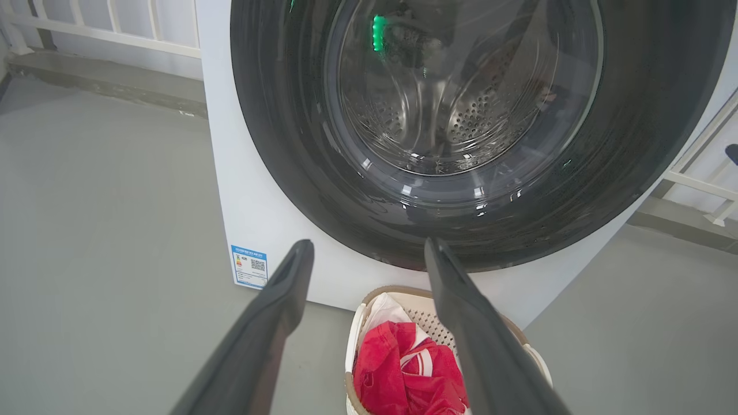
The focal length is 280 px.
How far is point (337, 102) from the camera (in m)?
0.363
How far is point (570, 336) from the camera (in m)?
0.693
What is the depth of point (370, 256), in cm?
44.5
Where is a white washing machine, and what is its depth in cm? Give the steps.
Pixel: (480, 123)
Opposite edges: (215, 163), (669, 163)
Apparent size = 669 − 215 = 454 px
Real size ≈ 57.0 cm
Depth = focal length × real size ÷ apparent size = 280 × 57.0 ÷ 454 = 35.2 cm
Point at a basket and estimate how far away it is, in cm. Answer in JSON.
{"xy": [413, 298], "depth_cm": 52.6}
